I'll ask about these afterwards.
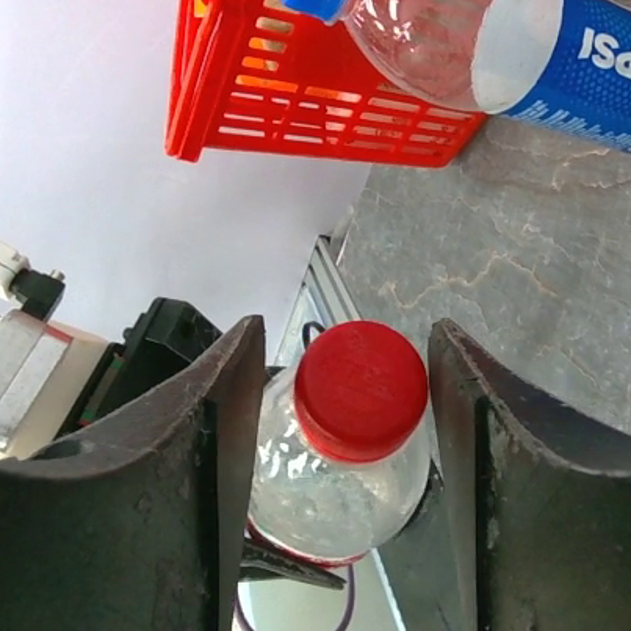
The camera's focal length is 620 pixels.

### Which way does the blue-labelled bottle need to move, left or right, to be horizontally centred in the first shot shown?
left

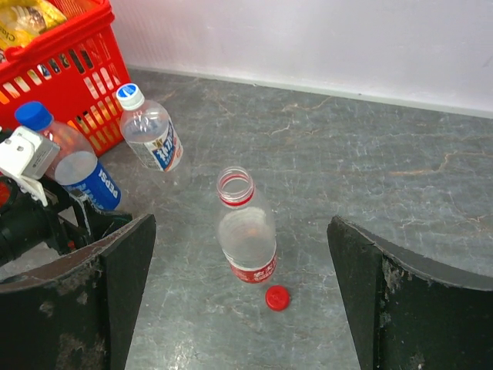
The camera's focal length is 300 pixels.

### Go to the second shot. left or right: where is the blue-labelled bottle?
left

